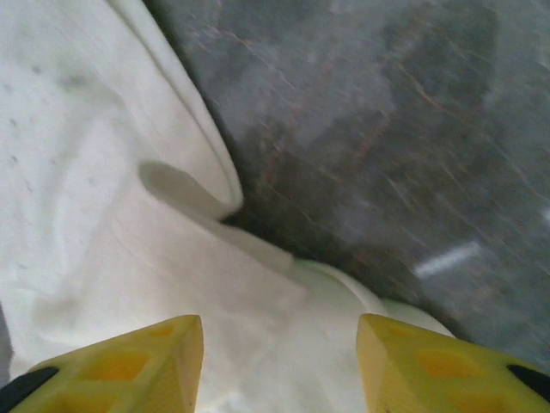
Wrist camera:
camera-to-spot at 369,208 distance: 11.9 centimetres
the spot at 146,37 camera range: 12.3 centimetres
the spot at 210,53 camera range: 11.9 centimetres
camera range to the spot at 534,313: 11.1 centimetres
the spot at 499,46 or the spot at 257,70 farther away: The spot at 257,70
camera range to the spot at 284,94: 11.5 centimetres
